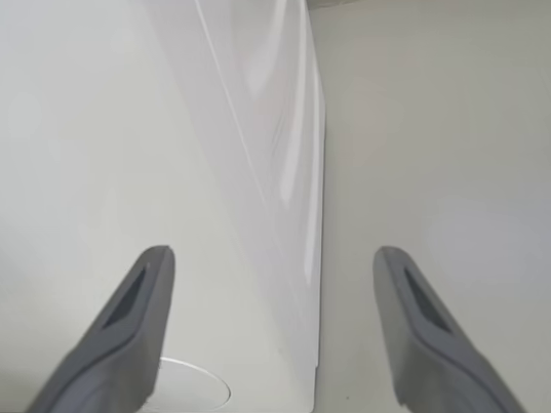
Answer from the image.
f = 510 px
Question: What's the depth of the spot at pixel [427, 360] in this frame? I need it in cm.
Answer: 7.8 cm

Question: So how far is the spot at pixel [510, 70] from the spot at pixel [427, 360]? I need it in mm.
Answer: 637 mm

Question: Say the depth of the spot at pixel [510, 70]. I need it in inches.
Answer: 24.6 in

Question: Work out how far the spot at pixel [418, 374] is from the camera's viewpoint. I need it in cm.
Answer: 8.1 cm

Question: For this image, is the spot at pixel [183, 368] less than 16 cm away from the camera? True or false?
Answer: false

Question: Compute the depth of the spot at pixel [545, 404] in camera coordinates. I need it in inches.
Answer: 14.1 in

